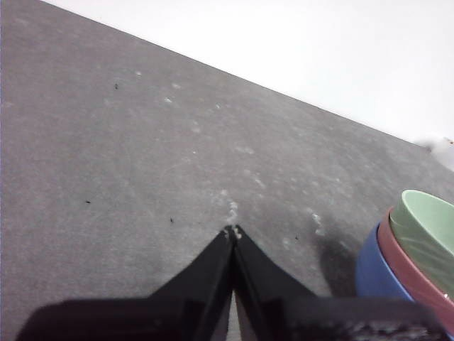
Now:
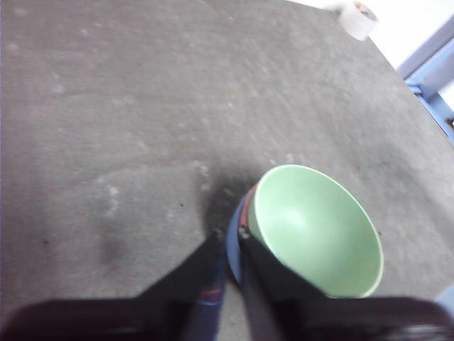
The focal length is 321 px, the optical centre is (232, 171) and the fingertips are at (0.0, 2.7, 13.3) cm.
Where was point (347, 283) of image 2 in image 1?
out of view
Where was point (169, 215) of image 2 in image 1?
[285, 242]
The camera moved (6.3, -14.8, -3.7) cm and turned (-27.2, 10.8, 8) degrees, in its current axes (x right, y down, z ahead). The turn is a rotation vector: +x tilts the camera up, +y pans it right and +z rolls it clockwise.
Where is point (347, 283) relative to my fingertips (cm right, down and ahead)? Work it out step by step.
In image 1: out of view, so can't triangulate
Depth ~ 34.0 cm
Right of the camera = (x - centre x) * depth / focal length = (347 - 232) * 34.0 / 321 = 12.2 cm
Down from the camera = (y - centre y) * depth / focal length = (283 - 171) * 34.0 / 321 = 11.9 cm
From the fingertips = (right, down, depth) - fingertips = (12.2, 11.9, 34.0) - (0.0, 2.7, 13.3) = (12.2, 9.2, 20.7) cm
Between the fingers? no
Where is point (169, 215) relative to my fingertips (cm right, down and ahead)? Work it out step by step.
In image 1: (285, 242)
Lens distortion: small
With the camera's turn undone = (285, 242) rotated by (27.2, -10.8, -8) degrees = (222, 83)
Shift in y = 83 - 215 = -132 px
Pixels from centre = 83 - 171 = -88 px
Depth = (focal length * move down - pixels from centre * move ahead) / shift = (321 * (-14.8) - (-88) * (-3.7)) / (-132) = (-4750.8 - 325.6) / (-132) = -5076.4 / (-132) = 38.5 cm
Right of the camera = (x - centre x) * depth / focal length = (169 - 232) * 38.5 / 321 = -7.6 cm
Down from the camera = (y - centre y) * depth / focal length = (215 - 171) * 38.5 / 321 = 5.3 cm
From the fingertips = (right, down, depth) - fingertips = (-7.6, 5.3, 38.5) - (0.0, 2.7, 13.3) = (-7.6, 2.6, 25.2) cm
Between the fingers? no
